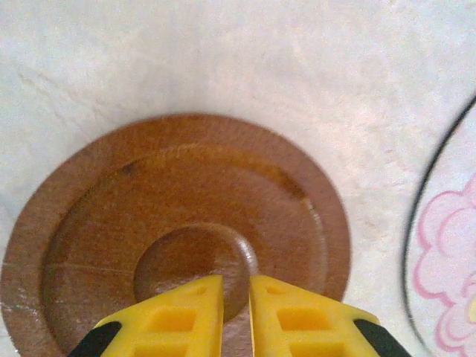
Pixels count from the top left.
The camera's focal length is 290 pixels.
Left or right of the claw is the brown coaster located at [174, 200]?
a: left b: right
a
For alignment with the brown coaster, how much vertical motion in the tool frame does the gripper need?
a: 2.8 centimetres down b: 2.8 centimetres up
b
